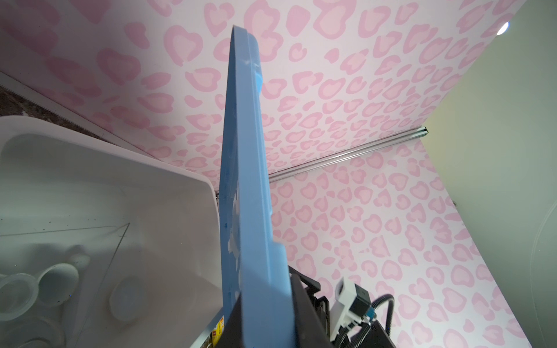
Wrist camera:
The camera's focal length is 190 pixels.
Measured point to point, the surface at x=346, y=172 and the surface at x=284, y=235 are 37.7cm apart.
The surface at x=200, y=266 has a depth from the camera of 38.9cm.
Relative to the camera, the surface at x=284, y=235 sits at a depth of 84.3cm.
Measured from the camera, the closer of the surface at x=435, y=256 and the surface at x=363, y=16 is the surface at x=363, y=16.
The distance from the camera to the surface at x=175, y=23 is 29.0cm.
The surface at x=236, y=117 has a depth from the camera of 9.9cm.
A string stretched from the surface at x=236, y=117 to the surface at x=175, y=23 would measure 29.3cm.
